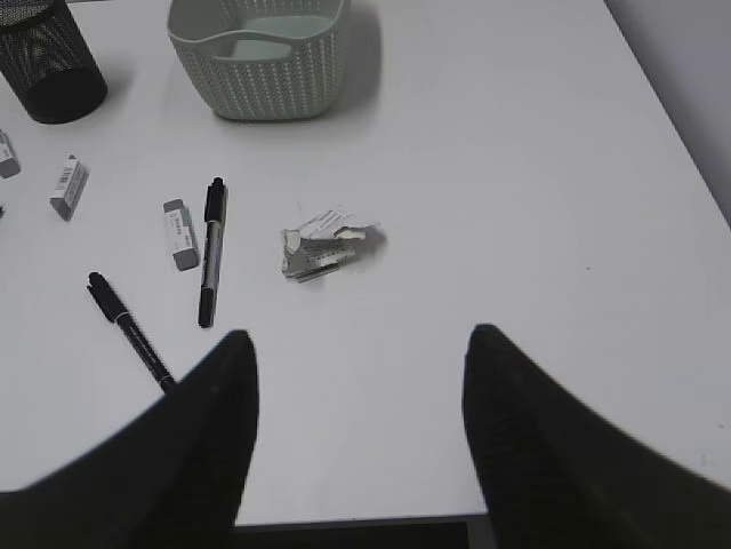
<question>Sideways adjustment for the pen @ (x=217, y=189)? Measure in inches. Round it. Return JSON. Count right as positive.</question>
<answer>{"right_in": -4}</answer>
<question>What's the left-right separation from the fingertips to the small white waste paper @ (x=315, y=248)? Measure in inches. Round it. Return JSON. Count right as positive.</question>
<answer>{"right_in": -1}</answer>
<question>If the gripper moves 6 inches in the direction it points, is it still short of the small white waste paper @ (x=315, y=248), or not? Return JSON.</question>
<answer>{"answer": true}</answer>
